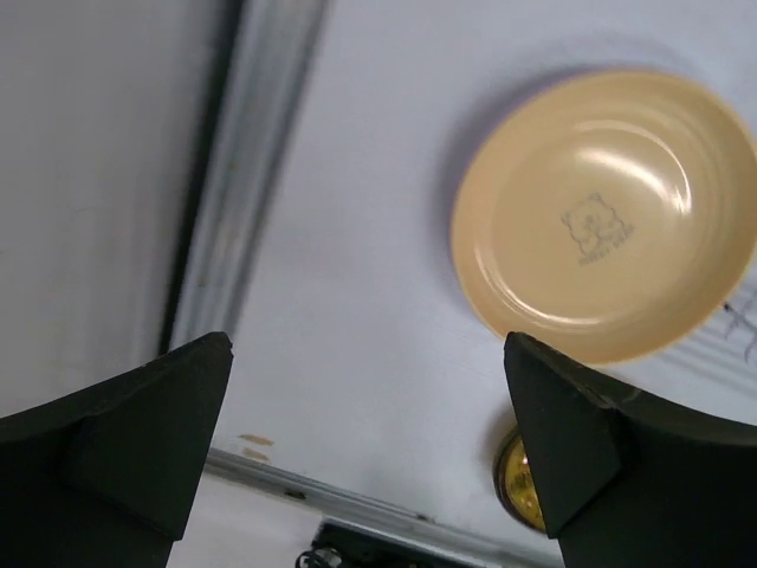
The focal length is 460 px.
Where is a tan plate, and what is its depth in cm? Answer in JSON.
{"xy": [606, 215], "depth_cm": 33.7}
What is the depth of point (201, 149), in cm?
38.1
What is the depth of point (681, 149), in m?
0.316
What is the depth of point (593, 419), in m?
0.084
